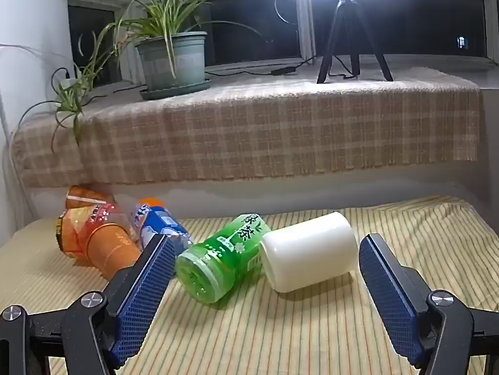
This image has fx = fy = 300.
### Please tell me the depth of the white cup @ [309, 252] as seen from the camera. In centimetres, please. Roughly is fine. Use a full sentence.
The camera sees the white cup @ [309, 252] at a depth of 29 cm.

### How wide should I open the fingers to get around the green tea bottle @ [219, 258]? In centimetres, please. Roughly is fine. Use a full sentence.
A gripper closing on the green tea bottle @ [219, 258] needs an opening of about 6 cm.

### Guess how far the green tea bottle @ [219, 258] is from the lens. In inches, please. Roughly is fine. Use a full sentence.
The estimated depth of the green tea bottle @ [219, 258] from the camera is 12 in.

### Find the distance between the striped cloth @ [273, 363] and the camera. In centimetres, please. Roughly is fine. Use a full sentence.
The striped cloth @ [273, 363] has a depth from the camera of 23 cm.

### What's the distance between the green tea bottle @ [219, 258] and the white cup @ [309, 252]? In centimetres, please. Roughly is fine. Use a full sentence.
The distance from the green tea bottle @ [219, 258] to the white cup @ [309, 252] is 9 cm.

